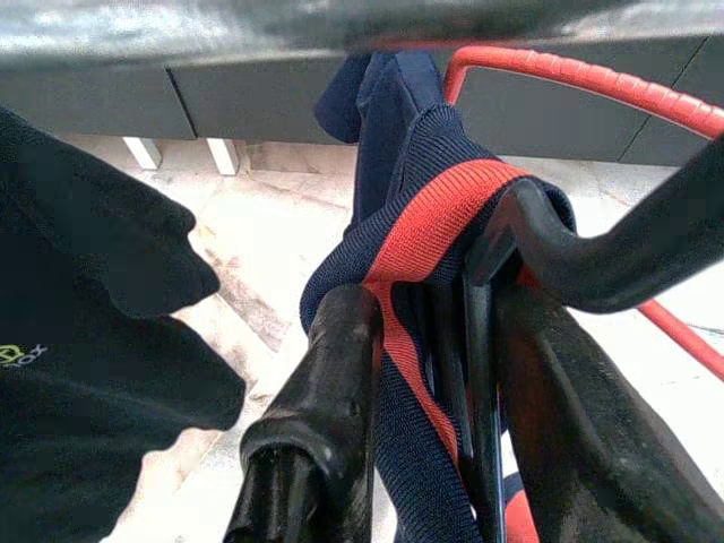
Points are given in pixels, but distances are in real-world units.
spatial distance pixel (677,324) to pixel (247,257) - 92.0 cm.
farther from viewpoint pixel (61,44) vs pixel (436,89) - Pixel (436,89).
lens-to-pixel (247,257) distance - 98.3 cm.
